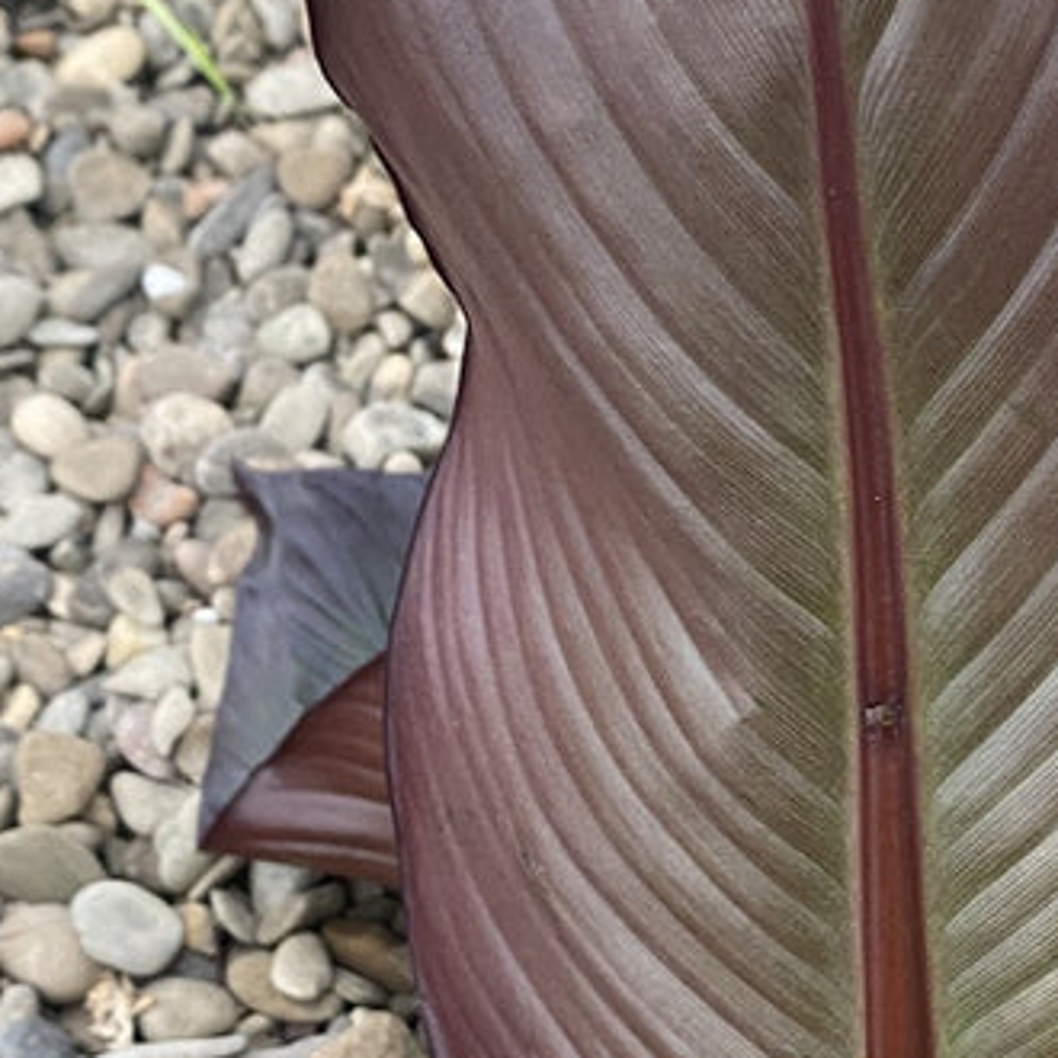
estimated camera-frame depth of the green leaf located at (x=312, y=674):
73.3 centimetres
